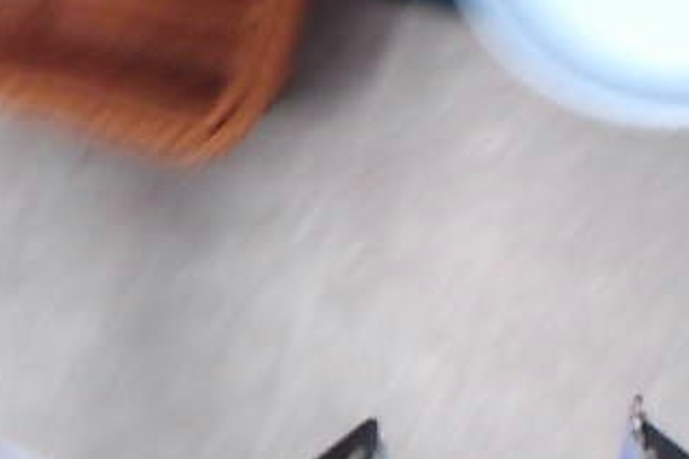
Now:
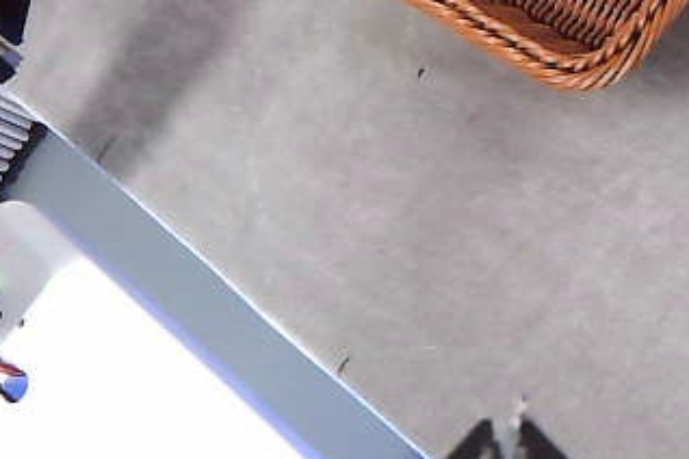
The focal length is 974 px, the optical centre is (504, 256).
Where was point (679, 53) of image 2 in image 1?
[327, 71]
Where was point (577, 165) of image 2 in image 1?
[264, 215]
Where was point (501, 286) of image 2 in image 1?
[228, 361]
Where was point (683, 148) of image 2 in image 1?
[358, 168]
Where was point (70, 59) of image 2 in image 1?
out of view
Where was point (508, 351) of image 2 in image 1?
[254, 426]
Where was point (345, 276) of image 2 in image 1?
[73, 397]
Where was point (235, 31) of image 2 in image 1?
out of view
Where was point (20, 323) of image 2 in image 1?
out of view
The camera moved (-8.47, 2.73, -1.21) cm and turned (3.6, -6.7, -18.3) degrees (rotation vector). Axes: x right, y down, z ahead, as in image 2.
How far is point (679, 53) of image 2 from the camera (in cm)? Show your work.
Same point in image 1: (327, 71)
Lens distortion: small
Corrected for the turn = (327, 71) rotated by (-3.6, 6.7, 18.3) degrees = (498, 107)
Parallax in x = 498 − 679 = -181 px
Pixels from centre = 498 − 504 = -6 px
Depth = (focal length × move right − pixels from centre × move ahead) ÷ parallax = (974 × (-8.47) − (-6) × (-1.21)) ÷ (-181) = (-8249.78 − 7.26) ÷ (-181) = -8257.04 ÷ (-181) = 45.6 cm
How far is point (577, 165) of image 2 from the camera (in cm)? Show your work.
Same point in image 1: (264, 215)
Lens distortion: small
Corrected for the turn = (264, 215) rotated by (-3.6, 6.7, 18.3) degrees = (395, 222)
Parallax in x = 395 − 577 = -182 px
Pixels from centre = 395 − 504 = -109 px
Depth = (focal length × move right − pixels from centre × move ahead) ÷ parallax = (974 × (-8.47) − (-109) × (-1.21)) ÷ (-182) = (-8249.78 − 131.89) ÷ (-182) = -8381.67 ÷ (-182) = 46.1 cm
